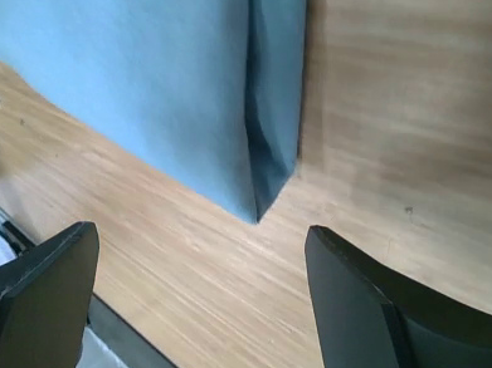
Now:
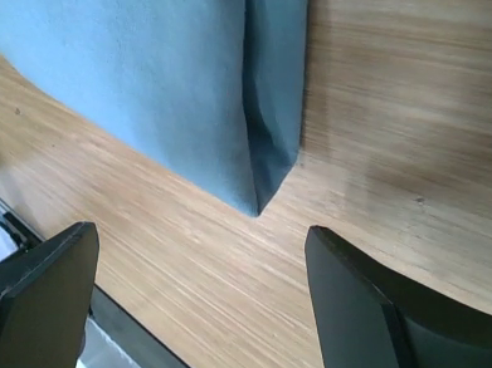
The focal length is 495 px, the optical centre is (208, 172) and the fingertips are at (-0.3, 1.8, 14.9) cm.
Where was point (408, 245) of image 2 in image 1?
[398, 252]
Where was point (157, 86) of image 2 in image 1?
[165, 101]
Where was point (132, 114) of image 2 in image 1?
[139, 127]
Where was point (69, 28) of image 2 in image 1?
[82, 46]
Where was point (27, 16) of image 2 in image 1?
[41, 34]
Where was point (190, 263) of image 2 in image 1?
[190, 271]
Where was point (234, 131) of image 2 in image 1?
[236, 143]
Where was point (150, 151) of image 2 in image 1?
[153, 161]
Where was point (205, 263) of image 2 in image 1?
[205, 270]
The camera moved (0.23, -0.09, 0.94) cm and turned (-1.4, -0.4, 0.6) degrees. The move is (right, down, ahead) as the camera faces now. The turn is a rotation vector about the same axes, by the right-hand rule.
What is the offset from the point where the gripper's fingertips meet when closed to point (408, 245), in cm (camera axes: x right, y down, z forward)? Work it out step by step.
In image 1: (398, 252)
Lens distortion: small
With the camera's turn undone = (398, 252) rotated by (1.4, 0.4, -0.6) degrees = (402, 238)
Parallax in y = 238 − 245 = -7 px, too small to triangulate
Depth by eye ≈ 14.5 cm
Right of the camera = (x − centre x) × depth / focal length = (408 − 208) × 14.5 / 495 = 5.9 cm
Down from the camera = (y − centre y) × depth / focal length = (245 − 172) × 14.5 / 495 = 2.1 cm
Offset = (right, down, depth) − fingertips = (5.9, 2.1, 14.5) − (-0.3, 1.8, 14.9) = (6.2, 0.3, -0.4) cm
Between the fingers? no
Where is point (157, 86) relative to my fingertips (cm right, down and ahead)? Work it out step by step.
In image 1: (165, 101)
Lens distortion: small
With the camera's turn undone = (165, 101) rotated by (1.4, 0.4, -0.6) degrees = (168, 89)
Parallax in x = 168 − 157 = 11 px
Pixels from centre = 168 − 208 = -40 px
Depth = (focal length × move right − pixels from centre × move ahead) / parallax = (495 × 0.23 − (-40) × 0.94) / 11 = (113.85 − (-37.6)) / 11 = 151.45 / 11 = 13.8 cm
Right of the camera = (x − centre x) × depth / focal length = (157 − 208) × 13.8 / 495 = -1.4 cm
Down from the camera = (y − centre y) × depth / focal length = (86 − 172) × 13.8 / 495 = -2.4 cm
Offset = (right, down, depth) − fingertips = (-1.4, -2.4, 13.8) − (-0.3, 1.8, 14.9) = (-1.1, -4.2, -1.1) cm
Between the fingers? no
